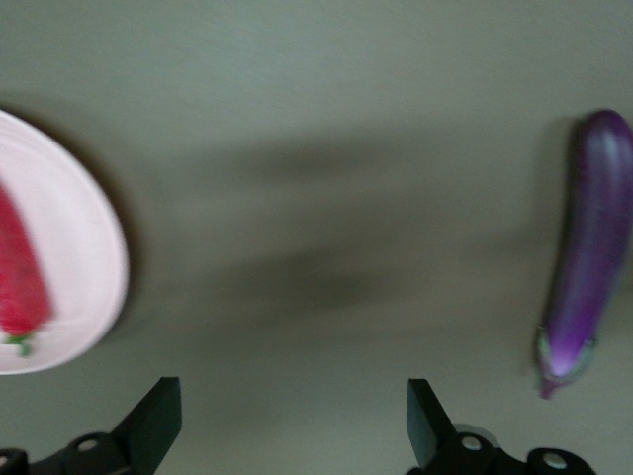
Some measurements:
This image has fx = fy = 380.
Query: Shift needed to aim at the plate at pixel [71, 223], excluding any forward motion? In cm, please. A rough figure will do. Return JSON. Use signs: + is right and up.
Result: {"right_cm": -17, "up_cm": 7}
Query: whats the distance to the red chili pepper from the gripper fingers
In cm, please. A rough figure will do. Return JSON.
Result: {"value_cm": 23}
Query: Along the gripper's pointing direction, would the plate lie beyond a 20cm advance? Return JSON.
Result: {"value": false}
